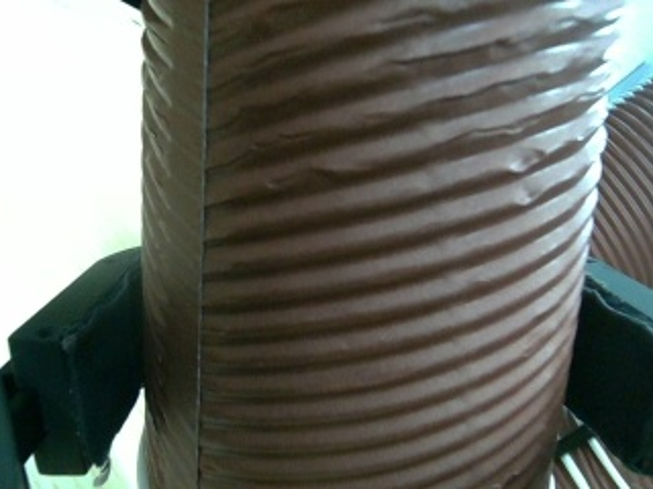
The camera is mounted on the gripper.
<question>Depth estimate for the spot at (519, 453), please.</question>
<answer>6.9cm</answer>
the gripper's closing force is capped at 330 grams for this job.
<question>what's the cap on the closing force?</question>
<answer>the closing force is capped at 330 grams.</answer>
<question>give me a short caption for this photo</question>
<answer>a close-up of a brown ribbed cylinder between two dark gripper jaws.</answer>
<question>How do the spot at (103, 223) and the spot at (615, 384) compare, which is closer to the camera?</question>
<answer>the spot at (615, 384)</answer>
<question>The ribbed cup wall at (374, 253) vs the spot at (80, 208): is the first one farther from the camera? Yes or no?</question>
<answer>no</answer>
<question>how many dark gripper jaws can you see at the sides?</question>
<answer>there are two, one on the left and one on the right.</answer>
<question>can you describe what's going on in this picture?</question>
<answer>a brown ribbed cylinder, possibly a paper cup, fills most of the view between two dark gripper jaws. its surface has slanted ridges, a few dents and a vertical seam toward the left. the background is very bright on the left, and another brown ribbed surface shows at the right edge.</answer>
<question>9cm: is the spot at (54, 245) farther than that from the camera? Yes or no?</question>
<answer>yes</answer>
